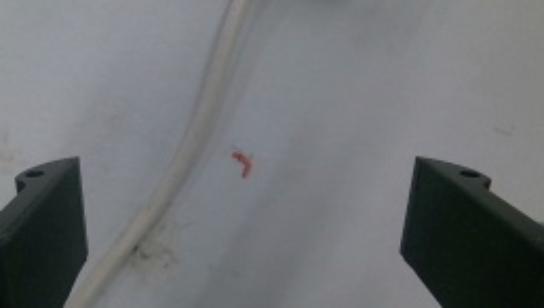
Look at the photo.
**Question:** Need depth of pixel x=530, y=292 from the camera.
A) 7.8 centimetres
B) 13.8 centimetres
C) 24.5 centimetres
**Answer:** A)

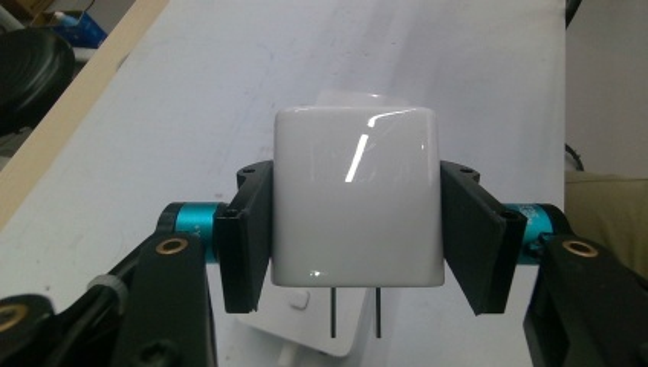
**Question:** Need depth of pixel x=116, y=167 from the camera.
A) 51.8 centimetres
B) 24.2 centimetres
C) 35.4 centimetres
**Answer:** C)

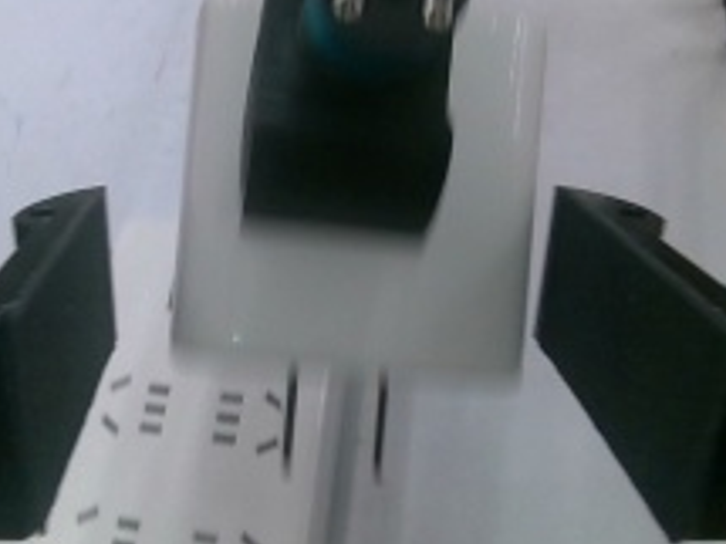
**Question:** Need depth of pixel x=639, y=312 from the camera.
A) 19.5 centimetres
B) 9.3 centimetres
**Answer:** B)

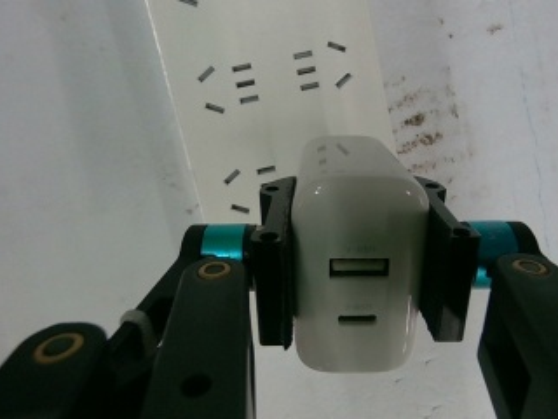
**Question:** Need depth of the white charger block at x=360, y=262 from the camera.
A) 2.2 centimetres
B) 4.4 centimetres
C) 8.8 centimetres
D) 1.1 centimetres
**Answer:** C)

